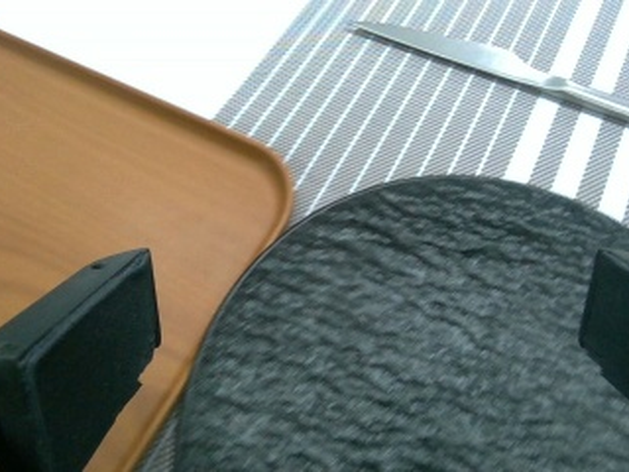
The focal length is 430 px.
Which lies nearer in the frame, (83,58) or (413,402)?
(413,402)

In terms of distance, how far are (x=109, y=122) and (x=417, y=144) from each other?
167 mm

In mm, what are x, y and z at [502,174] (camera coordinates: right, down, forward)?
(93, -31, 209)

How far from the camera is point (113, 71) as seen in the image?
255 millimetres

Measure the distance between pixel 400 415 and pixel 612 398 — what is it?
0.077 m

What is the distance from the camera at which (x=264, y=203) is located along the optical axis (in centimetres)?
20.7

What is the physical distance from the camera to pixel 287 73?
0.246m

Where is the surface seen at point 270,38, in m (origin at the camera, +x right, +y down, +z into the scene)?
(-0.027, -0.120, 0.259)

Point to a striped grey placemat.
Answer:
[423, 109]

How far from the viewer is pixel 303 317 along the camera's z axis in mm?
167

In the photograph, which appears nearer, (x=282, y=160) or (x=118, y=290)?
(x=118, y=290)

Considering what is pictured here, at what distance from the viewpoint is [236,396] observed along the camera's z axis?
6.12 inches

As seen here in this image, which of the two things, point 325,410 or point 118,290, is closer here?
point 118,290

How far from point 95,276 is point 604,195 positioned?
217 mm

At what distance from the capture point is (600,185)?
202 mm

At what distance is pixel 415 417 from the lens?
0.506 ft

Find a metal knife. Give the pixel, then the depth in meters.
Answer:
(543, 81), 0.226 meters

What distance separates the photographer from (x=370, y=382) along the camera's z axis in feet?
0.522

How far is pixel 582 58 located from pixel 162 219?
0.245m
